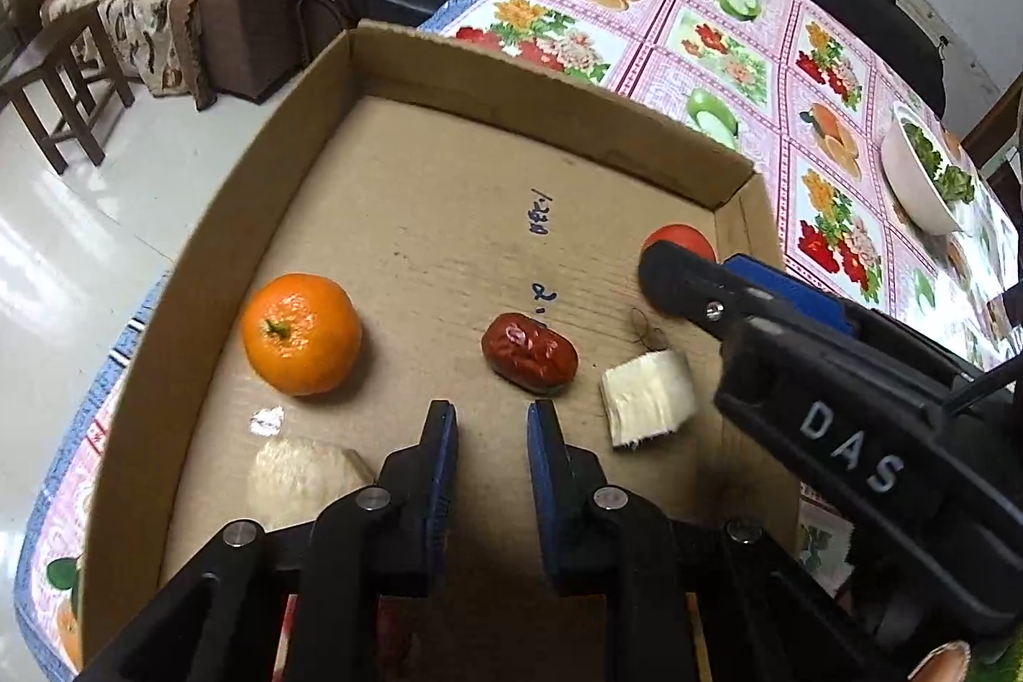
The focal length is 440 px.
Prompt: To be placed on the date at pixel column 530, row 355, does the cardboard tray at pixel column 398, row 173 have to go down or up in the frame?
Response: down

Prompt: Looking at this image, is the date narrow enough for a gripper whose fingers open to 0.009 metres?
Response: no

